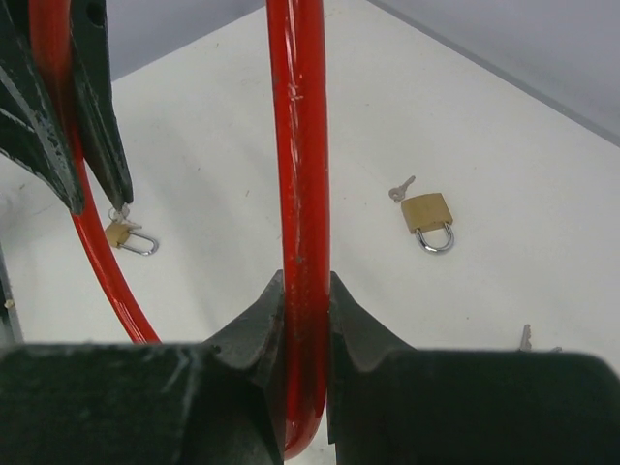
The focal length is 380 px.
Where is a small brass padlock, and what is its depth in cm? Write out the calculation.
Pixel: (427, 213)
Endpoints: (420, 196), (441, 252)
Span in the image = √((441 - 420)² + (252 - 196)²) = 60 px
Actual span ≈ 6.9 cm
Distance = focal length · actual span / span in the image = 380 · 6.9 / 60 = 43.7 cm
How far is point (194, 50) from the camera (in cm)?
66.8
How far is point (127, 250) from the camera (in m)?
0.464
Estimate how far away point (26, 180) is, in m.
0.551
